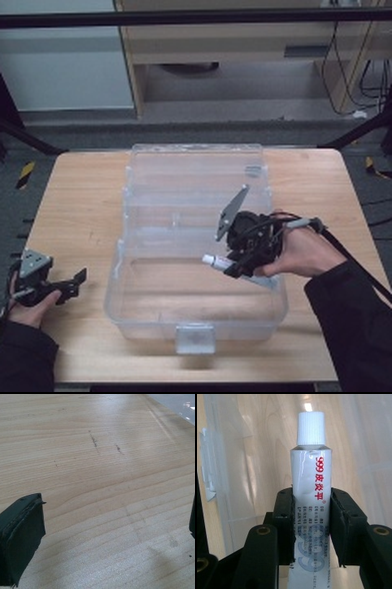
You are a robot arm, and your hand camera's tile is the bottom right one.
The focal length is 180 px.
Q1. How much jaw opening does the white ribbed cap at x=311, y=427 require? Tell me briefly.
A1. It's about 1.4 centimeters across.

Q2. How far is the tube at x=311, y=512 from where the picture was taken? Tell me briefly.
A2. It's about 9.3 centimeters away.

